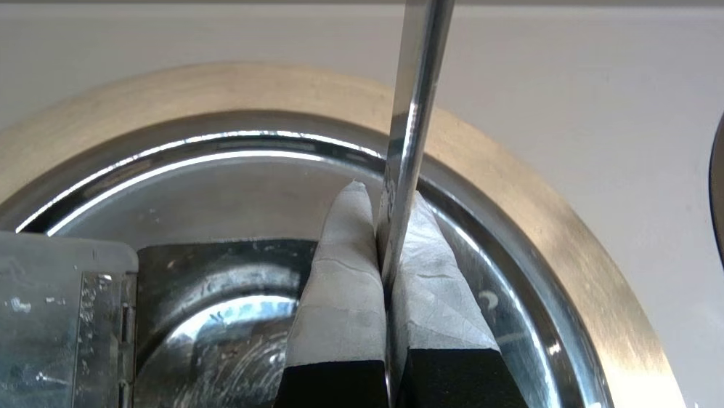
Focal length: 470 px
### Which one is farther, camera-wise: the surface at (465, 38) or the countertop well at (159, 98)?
The surface at (465, 38).

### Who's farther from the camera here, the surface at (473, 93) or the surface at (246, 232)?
The surface at (473, 93).

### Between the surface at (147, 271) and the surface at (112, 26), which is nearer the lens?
The surface at (147, 271).

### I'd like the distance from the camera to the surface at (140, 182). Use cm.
Roughly 18.7 cm.

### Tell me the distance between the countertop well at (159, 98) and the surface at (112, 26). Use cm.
Roughly 5.4 cm.

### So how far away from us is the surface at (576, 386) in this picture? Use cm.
Roughly 17.6 cm.

